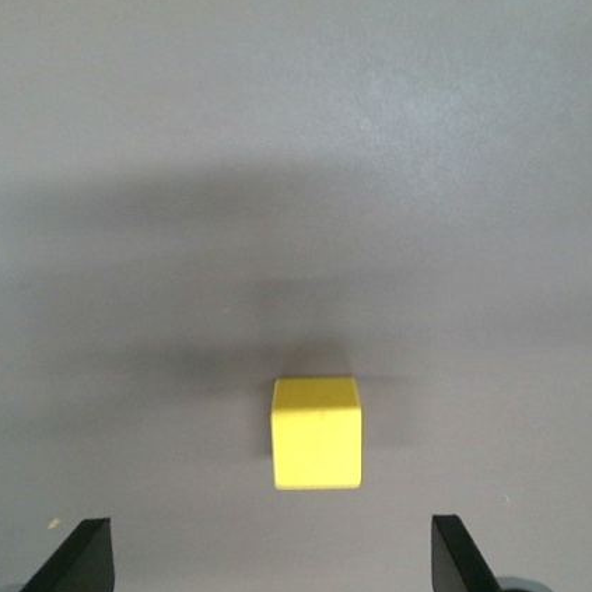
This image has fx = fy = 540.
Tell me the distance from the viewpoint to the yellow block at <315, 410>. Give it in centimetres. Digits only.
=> 30.2
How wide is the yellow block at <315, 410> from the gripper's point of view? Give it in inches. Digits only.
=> 2.0
